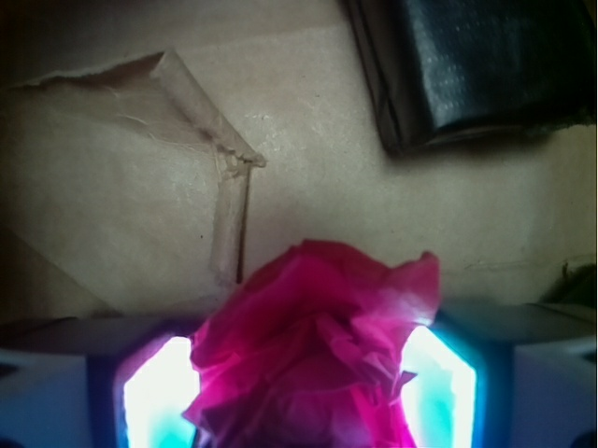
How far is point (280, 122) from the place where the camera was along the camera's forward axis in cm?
6.6

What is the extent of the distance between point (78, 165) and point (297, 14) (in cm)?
5.9

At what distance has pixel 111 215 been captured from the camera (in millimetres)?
68

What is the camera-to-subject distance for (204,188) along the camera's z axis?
6.7 centimetres

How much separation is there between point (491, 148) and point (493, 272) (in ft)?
0.093

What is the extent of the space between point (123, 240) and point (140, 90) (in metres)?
0.033

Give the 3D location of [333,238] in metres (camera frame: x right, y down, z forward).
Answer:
(0.011, 0.002, 0.069)

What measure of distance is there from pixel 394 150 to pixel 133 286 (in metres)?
0.065

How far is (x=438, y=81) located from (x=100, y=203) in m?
0.073

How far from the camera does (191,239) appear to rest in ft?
0.224

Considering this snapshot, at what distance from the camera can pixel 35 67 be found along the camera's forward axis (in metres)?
0.066

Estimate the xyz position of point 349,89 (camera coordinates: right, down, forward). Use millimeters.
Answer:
(14, -30, 66)

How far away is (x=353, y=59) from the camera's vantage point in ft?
0.214

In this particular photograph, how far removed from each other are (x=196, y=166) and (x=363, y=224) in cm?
3.9

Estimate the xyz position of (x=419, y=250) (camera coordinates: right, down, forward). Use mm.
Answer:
(30, 5, 69)

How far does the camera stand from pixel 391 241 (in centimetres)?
6.9

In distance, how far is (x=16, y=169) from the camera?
67mm

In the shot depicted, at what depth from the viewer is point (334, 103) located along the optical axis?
0.066 meters
